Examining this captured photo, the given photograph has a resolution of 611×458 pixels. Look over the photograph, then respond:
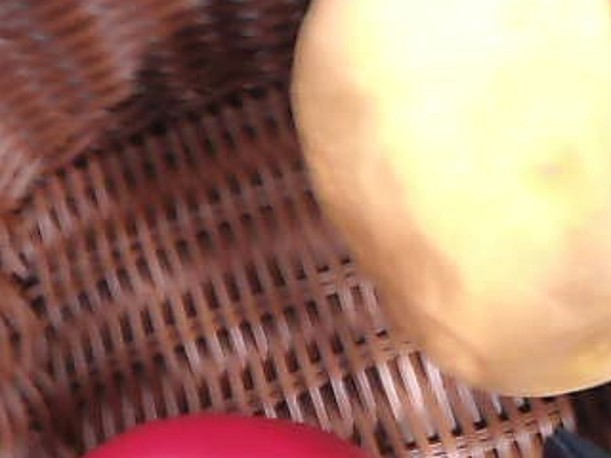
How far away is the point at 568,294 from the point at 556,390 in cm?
2.1

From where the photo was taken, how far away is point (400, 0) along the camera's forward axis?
0.15 metres

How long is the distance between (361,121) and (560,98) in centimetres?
3.2

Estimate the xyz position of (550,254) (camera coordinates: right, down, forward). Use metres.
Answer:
(0.040, 0.004, 0.148)

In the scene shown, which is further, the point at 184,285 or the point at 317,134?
the point at 184,285

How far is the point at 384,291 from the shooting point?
171mm

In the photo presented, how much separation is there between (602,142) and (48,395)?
0.13 m

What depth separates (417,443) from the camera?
195mm

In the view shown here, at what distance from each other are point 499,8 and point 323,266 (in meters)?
0.08

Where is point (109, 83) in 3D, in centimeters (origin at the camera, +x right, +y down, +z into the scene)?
(-4.4, -3.3, 19.1)

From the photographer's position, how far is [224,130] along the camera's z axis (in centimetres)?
20.7

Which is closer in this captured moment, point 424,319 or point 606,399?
point 424,319

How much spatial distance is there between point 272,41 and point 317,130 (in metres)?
0.04

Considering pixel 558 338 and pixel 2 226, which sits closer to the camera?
pixel 558 338

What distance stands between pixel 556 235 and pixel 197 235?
87mm

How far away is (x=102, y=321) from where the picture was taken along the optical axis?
7.90 inches

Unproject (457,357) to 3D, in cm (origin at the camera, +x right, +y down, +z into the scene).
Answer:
(2.8, 2.4, 16.4)

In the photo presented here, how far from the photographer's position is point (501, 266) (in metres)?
0.15

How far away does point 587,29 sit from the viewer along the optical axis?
0.487 ft

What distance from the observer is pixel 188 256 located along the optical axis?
0.665 feet

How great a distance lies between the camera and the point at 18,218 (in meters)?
0.20
